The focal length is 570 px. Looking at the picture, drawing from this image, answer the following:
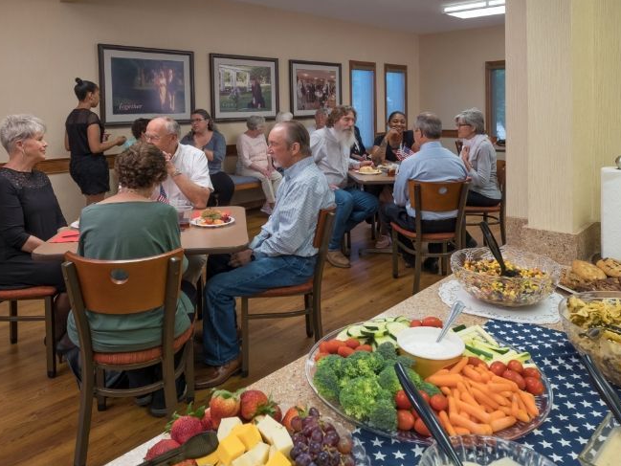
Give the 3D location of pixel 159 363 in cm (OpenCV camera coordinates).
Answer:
(-61, 52, 231)

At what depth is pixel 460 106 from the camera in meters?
10.2

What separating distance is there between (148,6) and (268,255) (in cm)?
447

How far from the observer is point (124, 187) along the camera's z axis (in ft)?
7.52

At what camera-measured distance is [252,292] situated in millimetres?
2788

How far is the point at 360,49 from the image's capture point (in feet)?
30.0

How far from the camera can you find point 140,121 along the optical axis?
573 centimetres

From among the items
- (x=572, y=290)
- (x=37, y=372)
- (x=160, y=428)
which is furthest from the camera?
(x=37, y=372)

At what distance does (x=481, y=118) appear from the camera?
529 centimetres

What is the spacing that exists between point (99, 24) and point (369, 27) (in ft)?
15.8

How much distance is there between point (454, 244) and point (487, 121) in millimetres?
6098

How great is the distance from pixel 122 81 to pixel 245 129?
6.05 feet

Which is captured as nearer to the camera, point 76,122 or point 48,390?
point 48,390

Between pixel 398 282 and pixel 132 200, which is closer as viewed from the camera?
pixel 132 200

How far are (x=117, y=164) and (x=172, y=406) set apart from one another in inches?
38.2

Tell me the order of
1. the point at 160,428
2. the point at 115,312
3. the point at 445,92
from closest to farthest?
1. the point at 115,312
2. the point at 160,428
3. the point at 445,92

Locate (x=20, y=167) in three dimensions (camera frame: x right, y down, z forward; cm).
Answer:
(-151, -34, 298)

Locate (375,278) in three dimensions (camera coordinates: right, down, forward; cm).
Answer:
(52, 37, 462)

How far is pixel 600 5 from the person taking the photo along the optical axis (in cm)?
184

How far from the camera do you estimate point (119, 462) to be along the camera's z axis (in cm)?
87

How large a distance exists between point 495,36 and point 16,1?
7.42m

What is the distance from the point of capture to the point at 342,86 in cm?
878

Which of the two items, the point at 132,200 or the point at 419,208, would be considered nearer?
the point at 132,200
